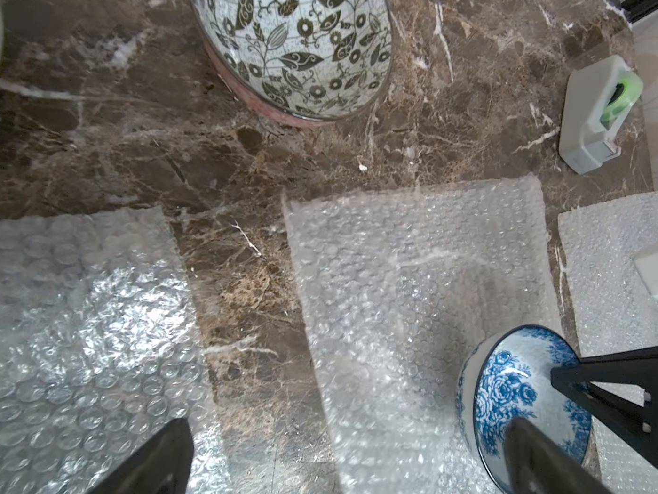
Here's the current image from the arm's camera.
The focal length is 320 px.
Would panning the wrist camera slightly right bring the bubble wrap at (51, 366) nearer the image centre? no
Would tapping the blue-patterned bowl at (503, 381) from the right move it closer to the middle of the image? yes
Stitching this image onto the right end of a panorama, would the bubble wrap at (51, 366) sit nearer the stitch line than the far edge? yes
